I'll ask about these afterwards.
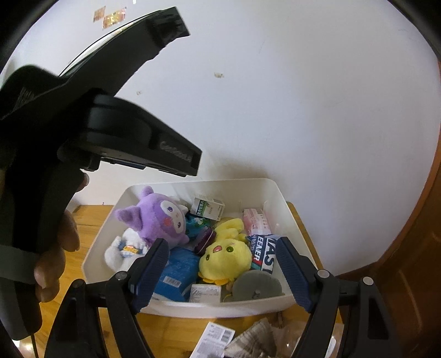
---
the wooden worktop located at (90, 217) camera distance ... 37.7 cm
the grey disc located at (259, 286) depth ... 19.1 cm
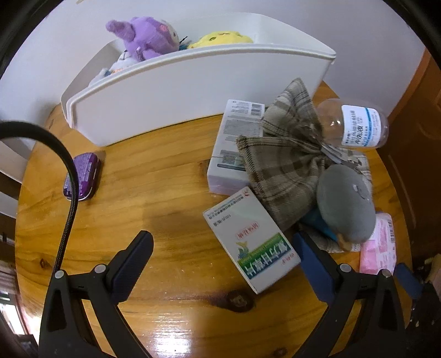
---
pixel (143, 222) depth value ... 17.6 cm
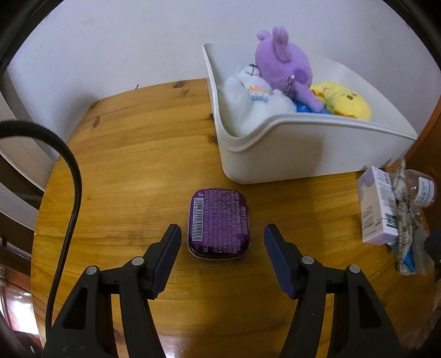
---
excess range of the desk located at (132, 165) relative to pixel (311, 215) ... 3.4 cm
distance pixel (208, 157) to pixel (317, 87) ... 19.4 cm
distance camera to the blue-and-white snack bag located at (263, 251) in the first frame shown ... 24.4 cm
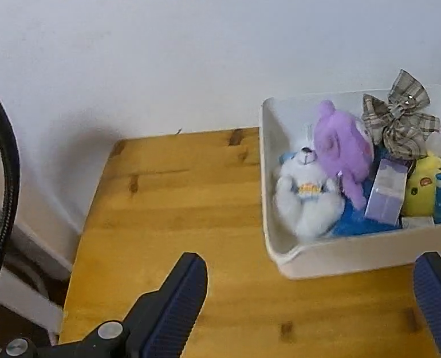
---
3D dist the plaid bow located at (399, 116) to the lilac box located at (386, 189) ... 12.9 cm
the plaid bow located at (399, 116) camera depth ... 38.8 cm
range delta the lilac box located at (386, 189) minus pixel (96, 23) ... -12.1 cm
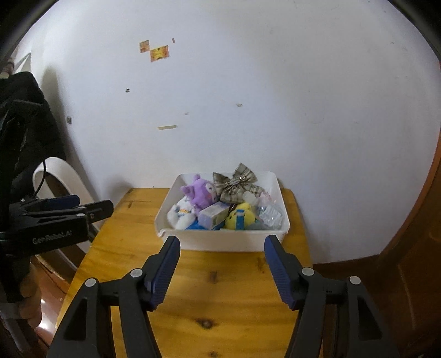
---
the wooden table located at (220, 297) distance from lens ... 31.6 cm
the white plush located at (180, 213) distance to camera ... 45.4 cm
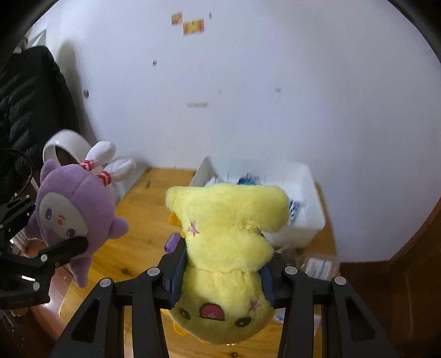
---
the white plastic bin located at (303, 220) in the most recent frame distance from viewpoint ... 41.0 cm
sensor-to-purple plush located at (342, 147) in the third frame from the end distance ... 35.0 cm
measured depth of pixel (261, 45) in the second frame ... 12.9 cm
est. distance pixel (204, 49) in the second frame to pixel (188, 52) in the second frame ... 1.5 cm
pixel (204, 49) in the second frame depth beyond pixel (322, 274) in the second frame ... 6.0 cm
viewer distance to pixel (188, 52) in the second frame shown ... 12.5 cm
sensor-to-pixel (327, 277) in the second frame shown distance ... 6.0 cm
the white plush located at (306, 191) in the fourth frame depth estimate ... 37.1 cm
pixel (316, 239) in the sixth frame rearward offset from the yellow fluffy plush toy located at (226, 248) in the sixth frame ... 29.5 cm
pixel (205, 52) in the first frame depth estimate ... 21.9 cm
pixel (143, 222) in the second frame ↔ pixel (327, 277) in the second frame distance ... 18.2 cm
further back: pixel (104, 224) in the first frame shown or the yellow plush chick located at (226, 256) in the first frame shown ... pixel (104, 224) in the first frame shown
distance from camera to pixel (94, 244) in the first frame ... 20.9 cm
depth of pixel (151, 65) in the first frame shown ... 22.4 cm
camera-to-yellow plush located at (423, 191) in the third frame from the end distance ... 33.8 cm
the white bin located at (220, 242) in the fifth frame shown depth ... 38.9 cm
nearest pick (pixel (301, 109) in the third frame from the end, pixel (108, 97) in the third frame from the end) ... pixel (301, 109) in the third frame from the end
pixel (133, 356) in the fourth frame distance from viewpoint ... 7.4 cm
